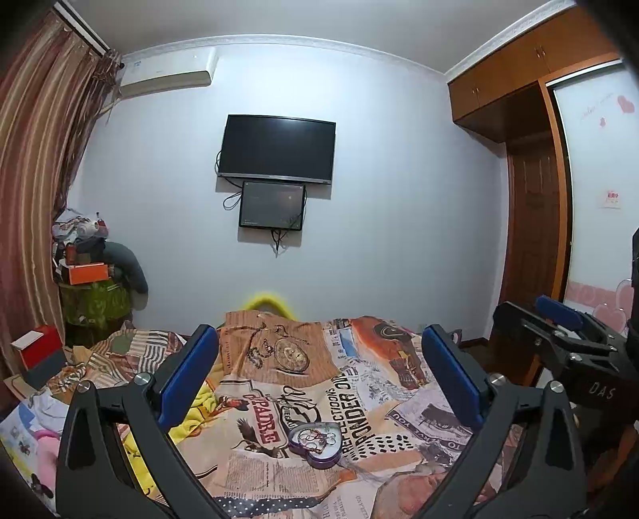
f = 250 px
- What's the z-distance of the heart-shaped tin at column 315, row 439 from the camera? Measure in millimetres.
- The heart-shaped tin at column 315, row 439 sits about 356 millimetres away.
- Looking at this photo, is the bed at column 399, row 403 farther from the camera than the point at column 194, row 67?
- No
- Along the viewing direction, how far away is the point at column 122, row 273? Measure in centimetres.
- 120.4 centimetres or so.
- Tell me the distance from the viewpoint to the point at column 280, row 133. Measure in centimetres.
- Maybe 142.1 centimetres.
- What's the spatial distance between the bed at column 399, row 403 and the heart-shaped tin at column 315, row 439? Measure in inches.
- roughly 8.2 inches
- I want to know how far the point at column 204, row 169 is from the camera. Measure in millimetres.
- Estimated at 1436 millimetres.
